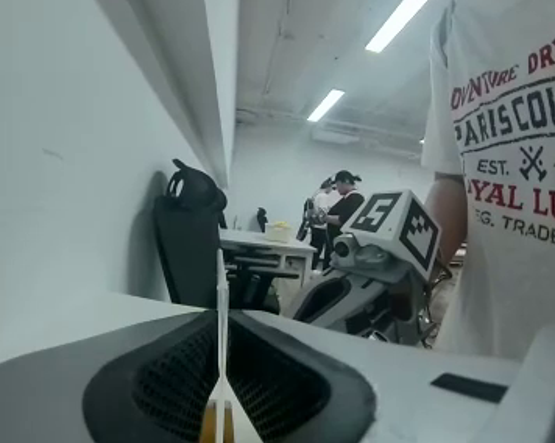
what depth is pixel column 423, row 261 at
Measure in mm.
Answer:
218 millimeters
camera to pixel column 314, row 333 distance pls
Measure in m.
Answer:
0.092 meters
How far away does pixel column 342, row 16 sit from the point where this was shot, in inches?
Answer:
83.7 inches
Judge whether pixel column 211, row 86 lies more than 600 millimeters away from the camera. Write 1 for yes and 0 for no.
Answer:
1
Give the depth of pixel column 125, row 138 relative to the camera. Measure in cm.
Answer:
45.6 centimeters
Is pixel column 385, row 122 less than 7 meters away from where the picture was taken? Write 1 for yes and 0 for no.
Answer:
1
